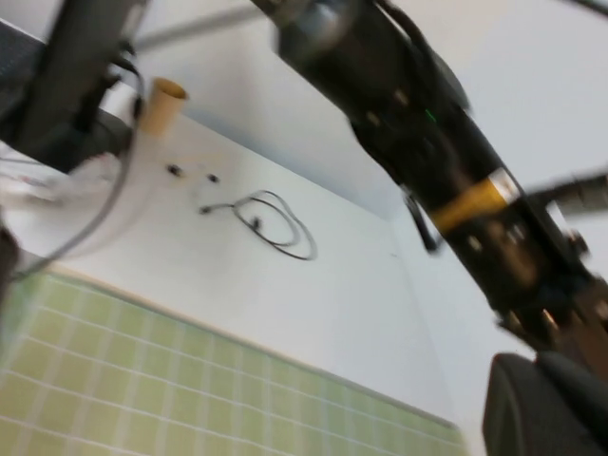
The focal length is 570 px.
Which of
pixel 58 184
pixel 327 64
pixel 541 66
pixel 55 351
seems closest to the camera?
pixel 327 64

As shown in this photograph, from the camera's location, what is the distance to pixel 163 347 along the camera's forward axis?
64.6 cm

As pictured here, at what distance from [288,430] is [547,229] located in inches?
16.26

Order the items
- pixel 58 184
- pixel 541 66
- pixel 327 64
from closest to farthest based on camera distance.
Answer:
pixel 327 64, pixel 58 184, pixel 541 66

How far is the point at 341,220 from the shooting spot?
116.8 cm

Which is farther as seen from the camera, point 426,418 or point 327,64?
point 426,418

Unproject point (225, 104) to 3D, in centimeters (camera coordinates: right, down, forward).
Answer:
(-15.5, -27.6, 116.7)

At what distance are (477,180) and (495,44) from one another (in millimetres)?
867

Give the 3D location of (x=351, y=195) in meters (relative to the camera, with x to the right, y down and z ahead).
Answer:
(0.113, -0.103, 1.308)

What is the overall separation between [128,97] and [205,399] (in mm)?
654

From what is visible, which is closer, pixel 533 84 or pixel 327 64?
pixel 327 64

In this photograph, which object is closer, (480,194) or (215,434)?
(480,194)

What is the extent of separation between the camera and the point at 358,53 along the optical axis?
31.4 cm

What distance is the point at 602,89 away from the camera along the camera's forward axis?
32.64 inches

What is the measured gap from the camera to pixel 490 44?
110.1cm

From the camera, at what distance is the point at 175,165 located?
3.225ft

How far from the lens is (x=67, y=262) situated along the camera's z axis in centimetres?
67.8

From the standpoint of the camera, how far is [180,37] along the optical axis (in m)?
1.086

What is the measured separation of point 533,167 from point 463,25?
349mm

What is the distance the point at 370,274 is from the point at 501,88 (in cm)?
40.1

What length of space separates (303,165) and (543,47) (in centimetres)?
52.0

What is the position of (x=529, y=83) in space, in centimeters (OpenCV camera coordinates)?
(37.8, -26.2, 96.7)

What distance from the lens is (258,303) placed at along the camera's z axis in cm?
80.7
